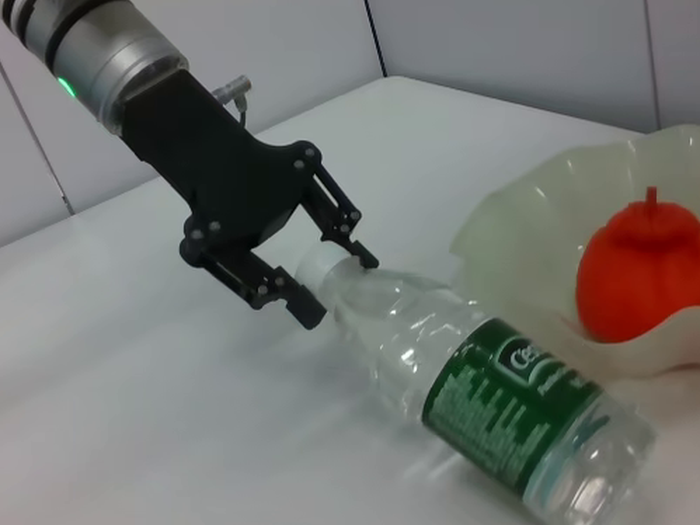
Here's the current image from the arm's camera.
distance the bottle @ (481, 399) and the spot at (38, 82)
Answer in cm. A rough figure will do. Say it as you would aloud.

Sixty-four centimetres

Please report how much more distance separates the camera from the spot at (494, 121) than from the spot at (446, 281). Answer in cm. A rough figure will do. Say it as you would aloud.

Twenty-two centimetres

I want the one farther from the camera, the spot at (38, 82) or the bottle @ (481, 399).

The spot at (38, 82)

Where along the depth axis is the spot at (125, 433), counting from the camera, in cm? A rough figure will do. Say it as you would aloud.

Fifty-three centimetres

